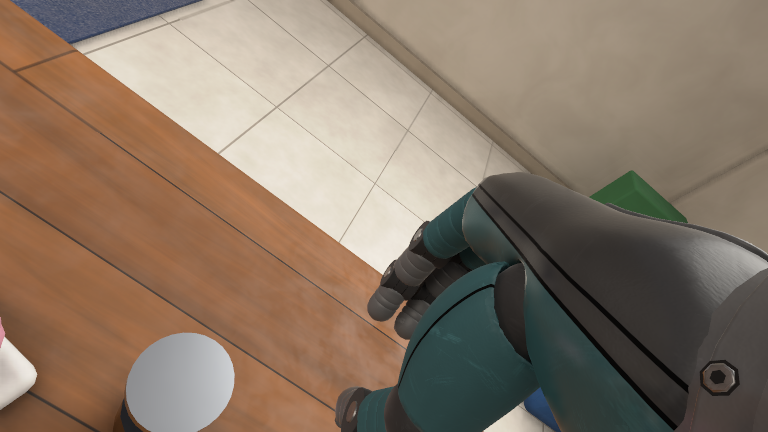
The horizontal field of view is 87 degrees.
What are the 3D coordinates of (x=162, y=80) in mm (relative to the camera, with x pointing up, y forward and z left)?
(556, 1665, 909)

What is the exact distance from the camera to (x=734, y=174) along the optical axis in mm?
2635

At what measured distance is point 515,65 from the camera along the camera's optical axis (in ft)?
8.938

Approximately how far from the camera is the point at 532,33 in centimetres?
257.6

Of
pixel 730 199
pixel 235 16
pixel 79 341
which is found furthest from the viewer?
pixel 730 199

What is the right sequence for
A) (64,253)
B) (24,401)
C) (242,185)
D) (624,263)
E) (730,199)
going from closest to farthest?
1. (624,263)
2. (24,401)
3. (64,253)
4. (242,185)
5. (730,199)

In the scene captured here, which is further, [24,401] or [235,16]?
[235,16]

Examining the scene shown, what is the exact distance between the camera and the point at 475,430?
0.096 meters

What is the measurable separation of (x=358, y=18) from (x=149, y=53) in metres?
1.548

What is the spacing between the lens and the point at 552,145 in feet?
9.770

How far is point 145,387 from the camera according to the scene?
297 mm

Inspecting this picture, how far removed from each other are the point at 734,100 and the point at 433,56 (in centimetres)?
186.4

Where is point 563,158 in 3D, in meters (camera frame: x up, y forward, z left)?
(0.427, 3.011, -1.333)

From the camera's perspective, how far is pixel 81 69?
1.950 feet

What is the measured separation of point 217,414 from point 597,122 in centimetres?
304.0

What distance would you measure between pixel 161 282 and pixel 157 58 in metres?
1.583

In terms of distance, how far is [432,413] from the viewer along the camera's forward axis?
0.096m

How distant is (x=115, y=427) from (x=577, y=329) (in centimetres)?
45.9

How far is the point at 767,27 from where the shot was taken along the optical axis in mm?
2198

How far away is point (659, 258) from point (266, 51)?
2.354m

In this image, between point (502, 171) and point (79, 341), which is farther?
point (502, 171)

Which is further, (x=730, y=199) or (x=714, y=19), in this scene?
(x=730, y=199)

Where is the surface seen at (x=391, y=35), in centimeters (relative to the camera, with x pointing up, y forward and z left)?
(126.8, 285.0, -5.3)
